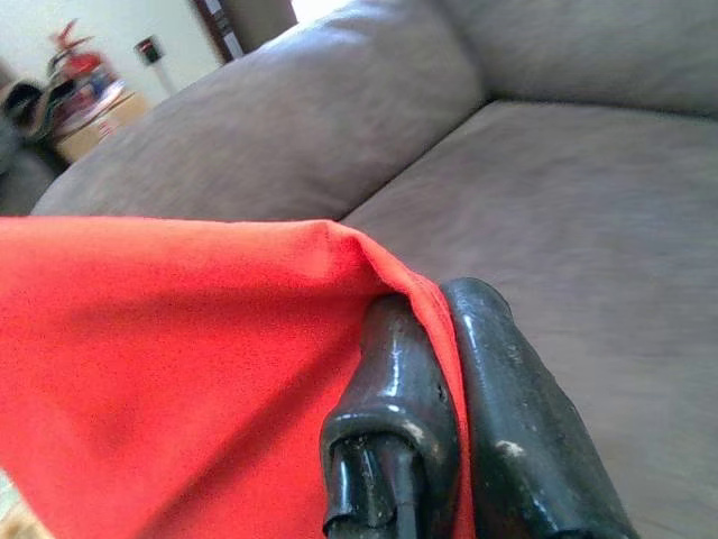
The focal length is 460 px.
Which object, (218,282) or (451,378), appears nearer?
(451,378)

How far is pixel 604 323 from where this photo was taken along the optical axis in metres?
0.30

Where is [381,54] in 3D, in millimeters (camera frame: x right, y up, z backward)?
(32, 257, -548)

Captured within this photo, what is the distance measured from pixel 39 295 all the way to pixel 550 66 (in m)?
0.56

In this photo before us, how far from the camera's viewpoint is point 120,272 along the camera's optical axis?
0.293ft

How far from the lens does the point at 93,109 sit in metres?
1.22

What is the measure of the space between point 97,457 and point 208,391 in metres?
0.04

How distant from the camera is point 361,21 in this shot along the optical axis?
1.915ft

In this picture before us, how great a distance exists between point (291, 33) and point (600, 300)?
1.726ft

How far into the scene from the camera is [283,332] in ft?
0.29

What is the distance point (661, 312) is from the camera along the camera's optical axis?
29.6cm

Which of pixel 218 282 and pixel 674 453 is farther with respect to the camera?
pixel 674 453

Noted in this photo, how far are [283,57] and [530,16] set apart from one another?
11.39 inches

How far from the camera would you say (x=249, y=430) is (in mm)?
100

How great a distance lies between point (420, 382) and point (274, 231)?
0.04 m

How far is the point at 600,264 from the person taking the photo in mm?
334

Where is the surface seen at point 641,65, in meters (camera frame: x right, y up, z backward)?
(0.287, 0.201, -0.448)

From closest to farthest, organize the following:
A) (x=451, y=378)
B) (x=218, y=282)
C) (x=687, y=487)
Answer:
(x=451, y=378)
(x=218, y=282)
(x=687, y=487)

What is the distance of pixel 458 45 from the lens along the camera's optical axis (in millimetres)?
576

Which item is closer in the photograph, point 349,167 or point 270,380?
point 270,380

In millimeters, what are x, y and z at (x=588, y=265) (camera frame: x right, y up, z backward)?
(175, 0, -336)

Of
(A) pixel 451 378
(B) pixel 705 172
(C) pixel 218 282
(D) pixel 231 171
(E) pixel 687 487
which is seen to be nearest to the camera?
(A) pixel 451 378

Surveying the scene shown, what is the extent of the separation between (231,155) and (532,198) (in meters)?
0.29
